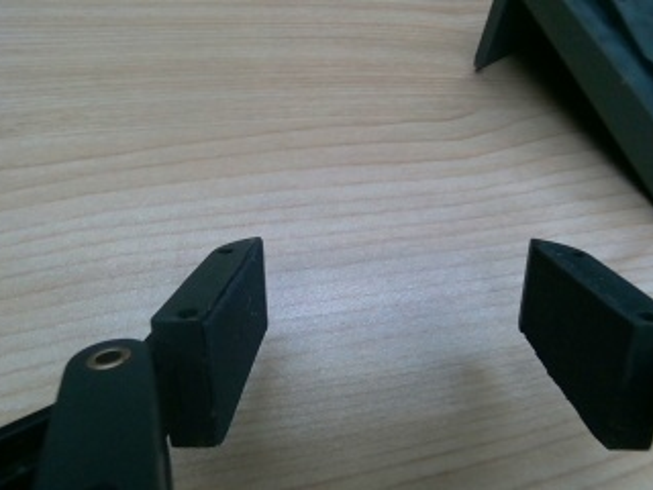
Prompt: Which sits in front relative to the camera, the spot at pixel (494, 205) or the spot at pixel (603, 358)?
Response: spot at pixel (603, 358)

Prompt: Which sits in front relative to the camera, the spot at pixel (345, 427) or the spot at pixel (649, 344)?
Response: spot at pixel (649, 344)

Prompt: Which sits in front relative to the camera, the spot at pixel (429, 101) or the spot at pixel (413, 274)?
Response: spot at pixel (413, 274)

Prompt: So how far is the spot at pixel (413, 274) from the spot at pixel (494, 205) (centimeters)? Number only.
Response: 4.0

